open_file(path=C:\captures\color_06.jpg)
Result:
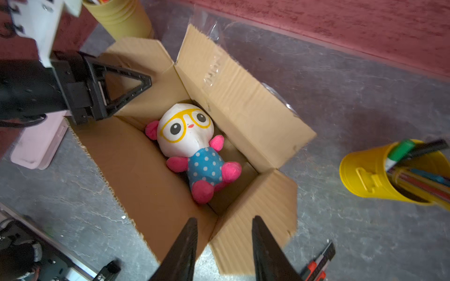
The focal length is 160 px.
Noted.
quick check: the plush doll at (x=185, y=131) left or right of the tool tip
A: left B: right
A
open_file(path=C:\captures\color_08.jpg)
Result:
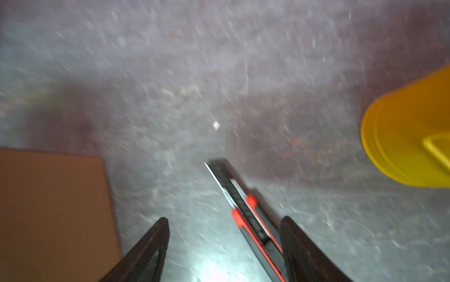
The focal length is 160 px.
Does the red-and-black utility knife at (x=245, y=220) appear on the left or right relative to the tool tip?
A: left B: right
B
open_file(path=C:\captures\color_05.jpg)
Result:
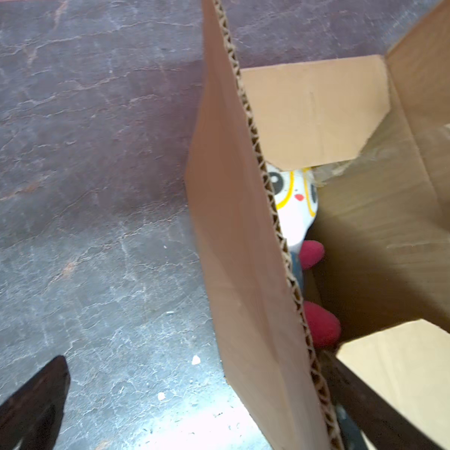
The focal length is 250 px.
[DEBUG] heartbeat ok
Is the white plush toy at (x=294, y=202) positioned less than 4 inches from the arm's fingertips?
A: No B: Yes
A
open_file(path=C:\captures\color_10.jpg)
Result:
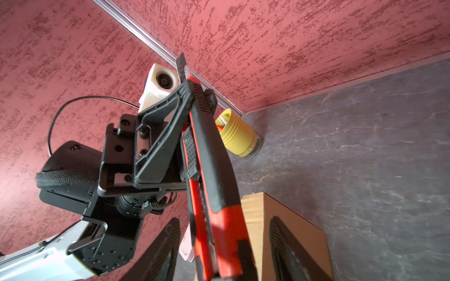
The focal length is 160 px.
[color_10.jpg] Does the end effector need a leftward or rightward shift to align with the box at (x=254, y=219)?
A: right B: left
A
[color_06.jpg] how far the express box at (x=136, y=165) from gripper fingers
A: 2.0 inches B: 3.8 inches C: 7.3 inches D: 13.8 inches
C
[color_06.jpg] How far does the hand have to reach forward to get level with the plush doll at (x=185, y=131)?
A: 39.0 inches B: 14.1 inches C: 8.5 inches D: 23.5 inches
C
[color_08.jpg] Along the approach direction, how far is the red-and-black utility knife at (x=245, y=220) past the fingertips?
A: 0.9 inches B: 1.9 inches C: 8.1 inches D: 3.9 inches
B
